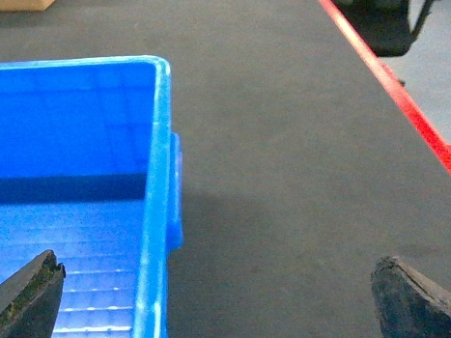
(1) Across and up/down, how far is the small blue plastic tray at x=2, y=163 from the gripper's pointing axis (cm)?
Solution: 24.3 left, 15.8 down
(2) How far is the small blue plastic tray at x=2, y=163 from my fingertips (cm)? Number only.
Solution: 45.0
